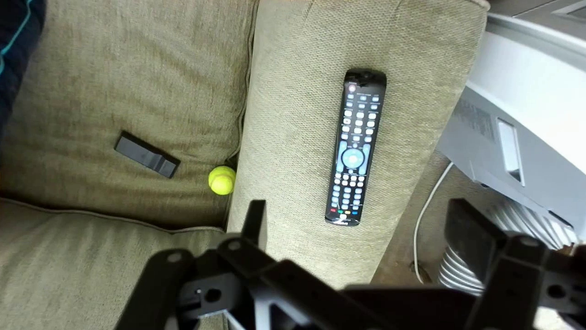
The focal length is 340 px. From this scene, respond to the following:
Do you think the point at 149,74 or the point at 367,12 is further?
the point at 149,74

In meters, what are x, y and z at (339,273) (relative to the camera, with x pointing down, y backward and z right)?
(0.173, -0.545, 0.073)

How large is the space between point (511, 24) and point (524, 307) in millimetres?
428

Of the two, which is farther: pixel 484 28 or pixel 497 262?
pixel 484 28

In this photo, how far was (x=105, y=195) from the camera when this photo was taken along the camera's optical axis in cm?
76.3

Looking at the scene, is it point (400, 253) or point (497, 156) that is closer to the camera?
point (497, 156)

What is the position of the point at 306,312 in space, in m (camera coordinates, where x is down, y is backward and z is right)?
(0.034, -0.079, 0.003)

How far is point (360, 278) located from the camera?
56.7 centimetres

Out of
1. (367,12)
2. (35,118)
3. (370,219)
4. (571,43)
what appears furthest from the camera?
(35,118)

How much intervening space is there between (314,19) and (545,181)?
39.7 cm

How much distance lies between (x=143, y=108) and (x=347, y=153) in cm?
47.6

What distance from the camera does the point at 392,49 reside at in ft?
1.293

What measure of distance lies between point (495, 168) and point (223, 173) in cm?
54.9

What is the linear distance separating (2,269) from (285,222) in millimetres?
525

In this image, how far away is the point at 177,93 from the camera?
0.683 m

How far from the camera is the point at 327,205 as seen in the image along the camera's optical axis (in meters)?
0.463

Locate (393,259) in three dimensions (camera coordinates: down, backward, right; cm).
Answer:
(40.2, -146.3, 43.1)

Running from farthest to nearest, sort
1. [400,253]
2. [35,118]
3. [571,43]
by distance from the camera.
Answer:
[400,253]
[35,118]
[571,43]

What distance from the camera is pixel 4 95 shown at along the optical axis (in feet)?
1.852

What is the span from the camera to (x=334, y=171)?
0.434m

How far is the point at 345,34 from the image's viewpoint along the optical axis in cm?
40.3

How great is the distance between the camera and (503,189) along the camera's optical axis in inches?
25.40

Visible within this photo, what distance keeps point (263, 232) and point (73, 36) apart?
0.683 metres
